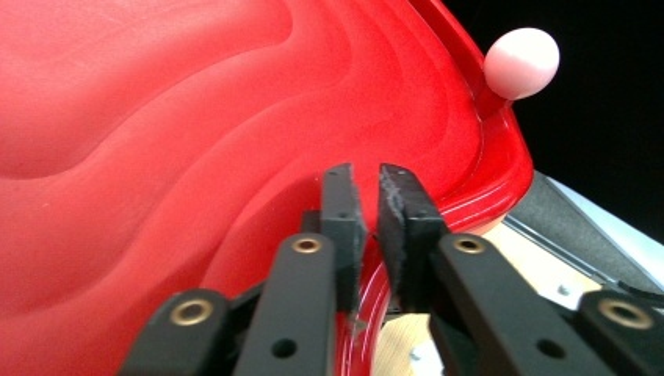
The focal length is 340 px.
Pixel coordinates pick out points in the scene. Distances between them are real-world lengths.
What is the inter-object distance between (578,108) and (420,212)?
1.23m

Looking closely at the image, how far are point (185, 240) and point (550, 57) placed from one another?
0.566 feet

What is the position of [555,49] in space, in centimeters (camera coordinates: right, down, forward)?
(10.4, -6.5, 15.7)

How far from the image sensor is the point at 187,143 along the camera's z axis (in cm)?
10.6

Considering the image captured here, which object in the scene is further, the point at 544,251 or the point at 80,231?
the point at 544,251

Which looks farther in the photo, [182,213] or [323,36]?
[323,36]

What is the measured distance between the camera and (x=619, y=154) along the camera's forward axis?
104.6 centimetres

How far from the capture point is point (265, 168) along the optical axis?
0.379 feet

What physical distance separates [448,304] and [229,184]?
2.86 inches

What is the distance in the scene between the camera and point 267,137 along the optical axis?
0.394 ft

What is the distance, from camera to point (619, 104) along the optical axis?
0.96m

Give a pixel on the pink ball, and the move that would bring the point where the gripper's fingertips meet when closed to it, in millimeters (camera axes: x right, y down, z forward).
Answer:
[522,63], offset (80, -61, 48)

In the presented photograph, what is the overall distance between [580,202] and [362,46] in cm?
140.8

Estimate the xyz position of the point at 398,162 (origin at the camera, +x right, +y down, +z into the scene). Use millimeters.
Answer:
(29, -11, 147)

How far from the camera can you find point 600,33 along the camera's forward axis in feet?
2.87

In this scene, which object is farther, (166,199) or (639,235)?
(639,235)

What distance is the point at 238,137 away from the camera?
11.5 centimetres

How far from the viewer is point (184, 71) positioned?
0.11 metres
